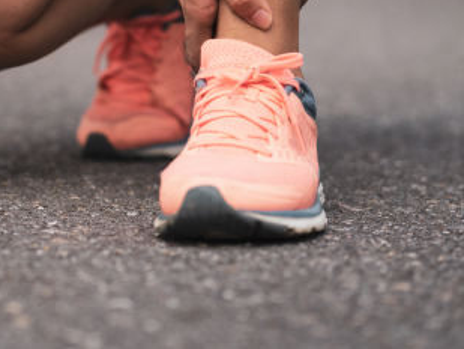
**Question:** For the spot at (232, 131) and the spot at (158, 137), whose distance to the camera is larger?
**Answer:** The spot at (158, 137)

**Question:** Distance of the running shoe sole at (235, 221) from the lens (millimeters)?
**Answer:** 856mm

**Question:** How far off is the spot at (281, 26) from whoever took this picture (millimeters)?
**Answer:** 923mm

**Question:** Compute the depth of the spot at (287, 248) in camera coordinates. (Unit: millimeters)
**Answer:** 866mm

